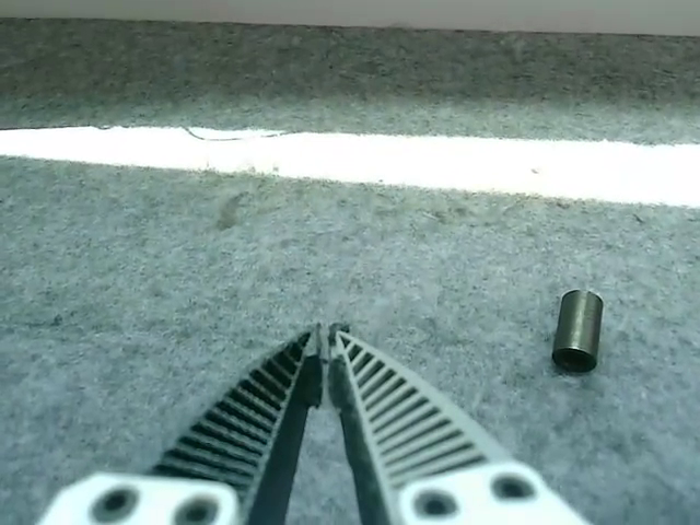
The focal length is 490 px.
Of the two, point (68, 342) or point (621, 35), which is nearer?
point (68, 342)

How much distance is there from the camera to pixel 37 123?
324 mm

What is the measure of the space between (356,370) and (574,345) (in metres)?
0.138

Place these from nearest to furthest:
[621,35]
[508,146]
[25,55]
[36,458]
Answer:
[36,458], [508,146], [25,55], [621,35]

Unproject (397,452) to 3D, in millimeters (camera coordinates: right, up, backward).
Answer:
(8, -32, -85)

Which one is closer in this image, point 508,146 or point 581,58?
point 508,146

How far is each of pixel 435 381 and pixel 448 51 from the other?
280 mm

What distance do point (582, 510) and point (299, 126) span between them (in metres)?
0.261

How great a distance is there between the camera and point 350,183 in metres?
0.293

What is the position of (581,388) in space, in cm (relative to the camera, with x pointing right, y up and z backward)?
(10.0, -5.4, -21.4)

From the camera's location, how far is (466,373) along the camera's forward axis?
0.218m

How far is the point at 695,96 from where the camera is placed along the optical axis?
14.01 inches

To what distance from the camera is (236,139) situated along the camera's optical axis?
31.7 centimetres

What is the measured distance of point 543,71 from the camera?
1.224ft

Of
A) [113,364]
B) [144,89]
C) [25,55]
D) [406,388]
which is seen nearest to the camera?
[406,388]

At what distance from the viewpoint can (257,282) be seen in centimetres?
24.6

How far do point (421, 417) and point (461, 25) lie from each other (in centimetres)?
39.8

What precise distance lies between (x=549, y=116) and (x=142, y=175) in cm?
26.8

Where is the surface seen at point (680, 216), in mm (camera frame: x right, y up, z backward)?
(188, 27, -281)

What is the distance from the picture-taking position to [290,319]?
23.3 cm

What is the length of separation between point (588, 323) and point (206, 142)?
0.242m

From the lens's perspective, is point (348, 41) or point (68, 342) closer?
point (68, 342)

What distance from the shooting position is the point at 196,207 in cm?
27.8
